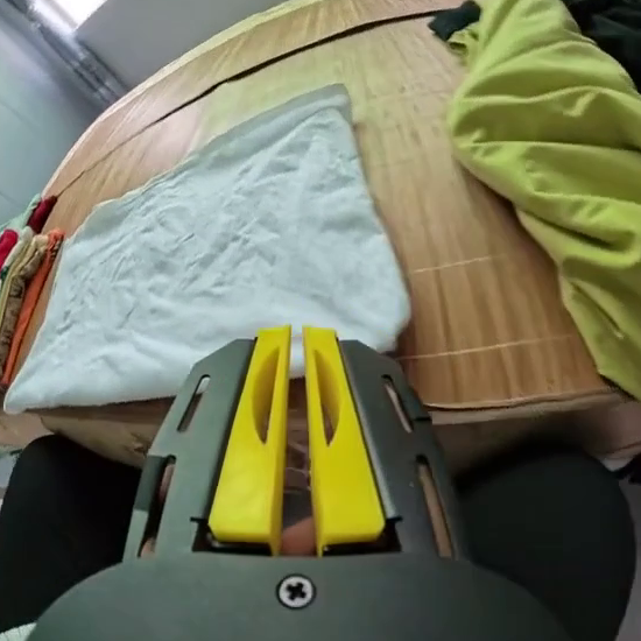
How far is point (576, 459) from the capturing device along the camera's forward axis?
15.5cm

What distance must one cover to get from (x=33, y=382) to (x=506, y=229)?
592 millimetres

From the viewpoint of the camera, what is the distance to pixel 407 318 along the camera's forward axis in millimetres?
214

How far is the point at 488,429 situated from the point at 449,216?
16.8 centimetres

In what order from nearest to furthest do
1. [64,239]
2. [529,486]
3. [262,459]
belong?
[262,459] < [529,486] < [64,239]

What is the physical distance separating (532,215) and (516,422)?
0.437 feet

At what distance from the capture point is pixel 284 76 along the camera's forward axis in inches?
20.85

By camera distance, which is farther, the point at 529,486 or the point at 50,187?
the point at 50,187

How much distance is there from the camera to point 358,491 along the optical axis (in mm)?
64

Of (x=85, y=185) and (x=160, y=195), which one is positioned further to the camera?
(x=85, y=185)

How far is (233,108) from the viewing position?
0.530 m

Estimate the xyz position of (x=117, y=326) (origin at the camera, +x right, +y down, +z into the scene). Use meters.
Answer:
(-0.237, 0.004, 0.336)

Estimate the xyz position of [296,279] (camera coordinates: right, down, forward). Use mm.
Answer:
(-19, -33, 261)

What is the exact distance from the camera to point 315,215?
0.283 meters

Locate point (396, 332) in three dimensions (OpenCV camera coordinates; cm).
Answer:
(5.0, 0.8, 21.0)

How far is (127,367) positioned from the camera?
295 millimetres

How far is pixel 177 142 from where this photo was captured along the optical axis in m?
0.554

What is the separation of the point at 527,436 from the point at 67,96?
286.7 cm

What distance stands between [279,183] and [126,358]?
0.243m

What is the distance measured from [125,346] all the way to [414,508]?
343 millimetres

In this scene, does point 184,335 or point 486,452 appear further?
point 184,335

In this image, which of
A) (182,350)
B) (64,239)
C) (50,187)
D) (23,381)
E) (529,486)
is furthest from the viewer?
(50,187)

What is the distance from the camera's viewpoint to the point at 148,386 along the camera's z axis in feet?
0.886
